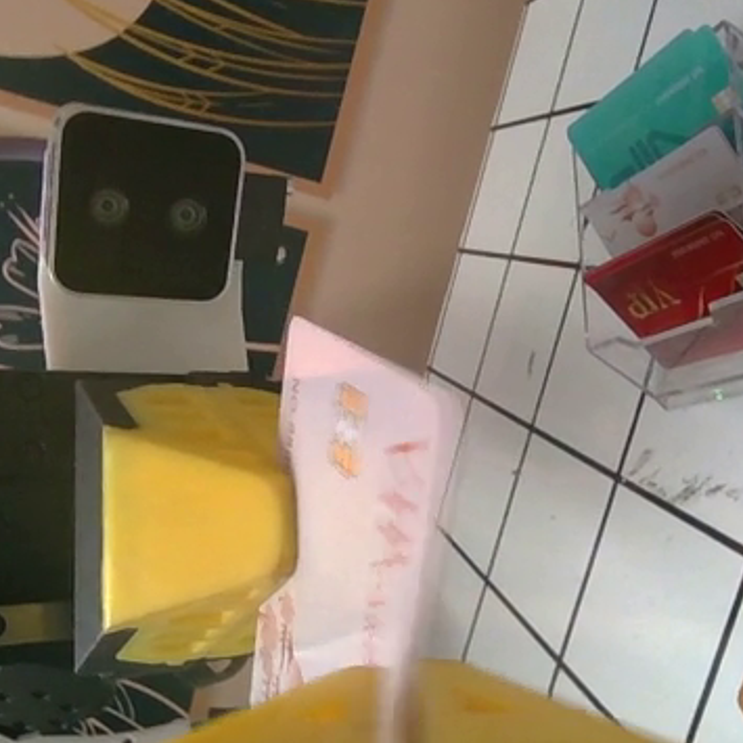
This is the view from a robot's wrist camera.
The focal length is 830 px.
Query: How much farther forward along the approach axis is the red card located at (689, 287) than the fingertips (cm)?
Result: Around 24 cm forward.
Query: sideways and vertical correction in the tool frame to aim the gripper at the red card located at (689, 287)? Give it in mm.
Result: Aligning the claw with the red card located at (689, 287) in the tool frame takes 115 mm to the right and 31 mm down.
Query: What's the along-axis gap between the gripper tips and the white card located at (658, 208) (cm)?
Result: Looks like 27 cm.
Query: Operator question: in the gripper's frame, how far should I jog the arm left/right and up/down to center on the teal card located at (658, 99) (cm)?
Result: Move 11 cm to the right and 3 cm up.
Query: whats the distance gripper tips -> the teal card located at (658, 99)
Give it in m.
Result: Estimated at 0.30 m.
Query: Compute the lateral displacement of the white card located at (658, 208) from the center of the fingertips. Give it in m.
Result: Around 0.11 m to the right.
